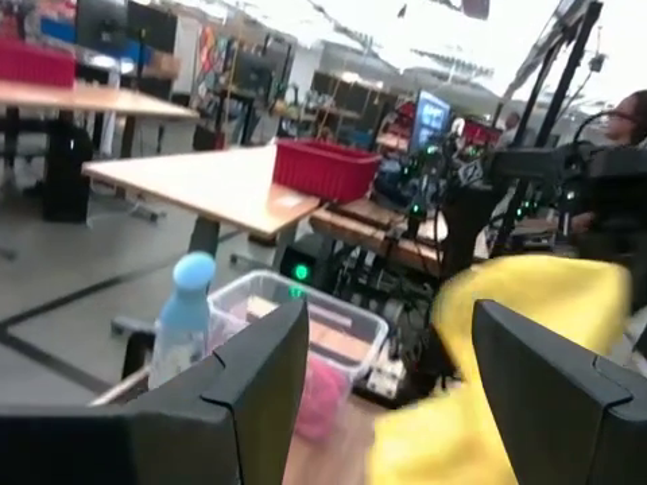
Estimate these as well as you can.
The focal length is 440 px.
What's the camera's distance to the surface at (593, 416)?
Close to 5.9 centimetres.
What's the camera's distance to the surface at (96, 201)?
Close to 373.9 centimetres.
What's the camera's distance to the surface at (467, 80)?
Close to 492.3 centimetres.
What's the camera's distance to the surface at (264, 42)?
Close to 538.1 centimetres.
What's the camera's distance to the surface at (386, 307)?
Close to 284.4 centimetres.
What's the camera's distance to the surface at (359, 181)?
Close to 223.8 centimetres.
